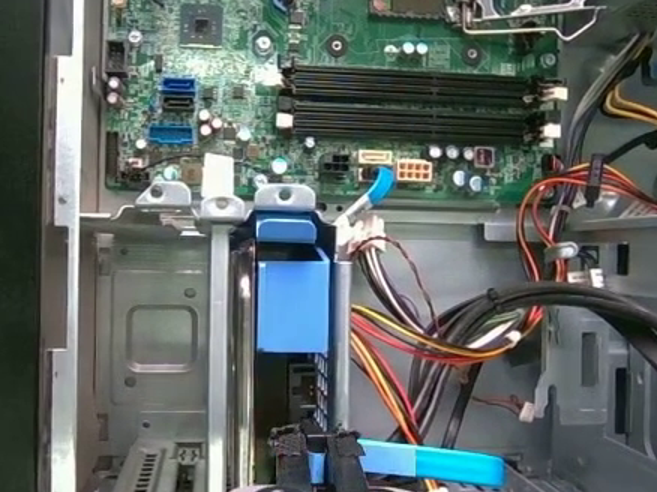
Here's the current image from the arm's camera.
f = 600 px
Could you figure out which of point (611, 219) and the disk at (291, 305) is farther away?
=> point (611, 219)
Report the depth value at point (536, 257).
=> 0.336 m
Point (348, 101) is how far from the camera?
=> 0.316 m
How far do you reckon point (159, 437) is from the disk at (291, 305)?
=> 0.182 m
What distance separates point (338, 321) from the camera?
=> 0.182 m
Checking: how far is point (159, 437) from my camera right now?
=> 0.311 m
the camera and point (374, 95) less than 0.18 m apart?
=> no
